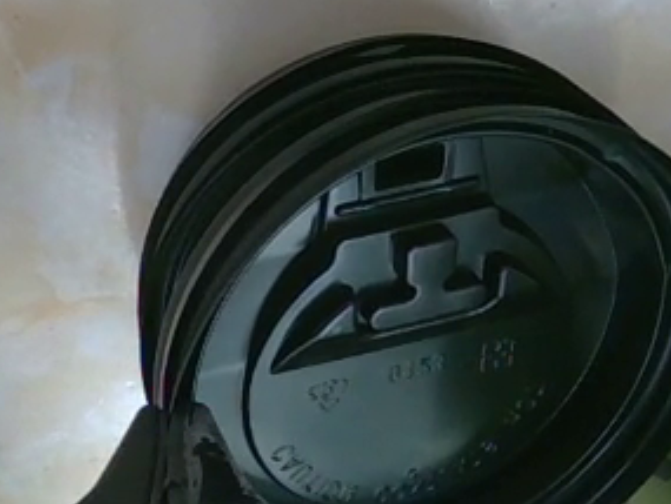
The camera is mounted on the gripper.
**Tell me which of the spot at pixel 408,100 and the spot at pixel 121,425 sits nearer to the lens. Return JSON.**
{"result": "spot at pixel 408,100"}

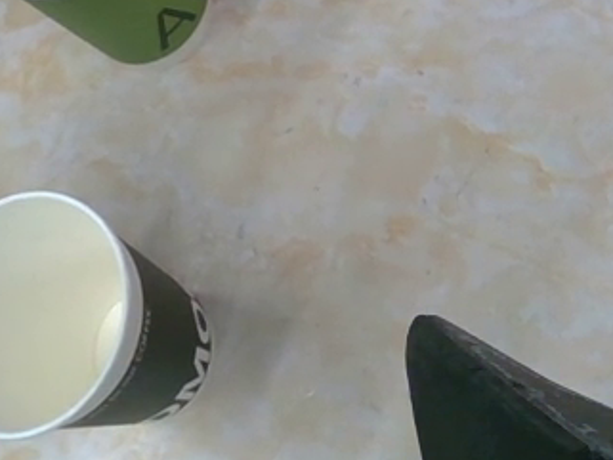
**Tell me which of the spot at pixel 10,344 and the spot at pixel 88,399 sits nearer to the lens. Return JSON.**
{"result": "spot at pixel 88,399"}

